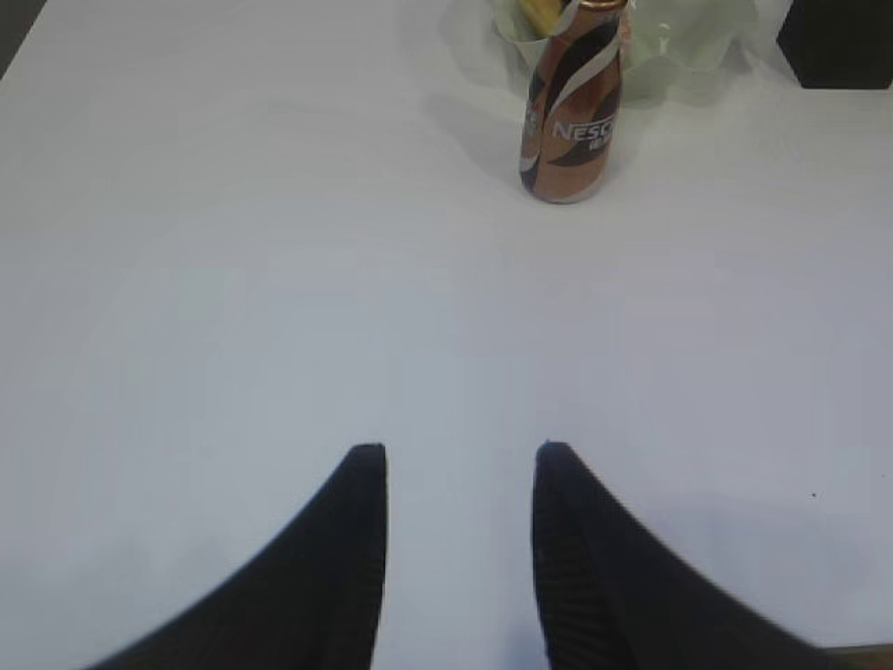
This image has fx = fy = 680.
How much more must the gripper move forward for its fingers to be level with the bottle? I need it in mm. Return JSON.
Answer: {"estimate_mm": 337}
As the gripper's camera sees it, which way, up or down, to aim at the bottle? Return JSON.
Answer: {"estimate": "up"}
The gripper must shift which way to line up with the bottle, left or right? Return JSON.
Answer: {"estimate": "right"}
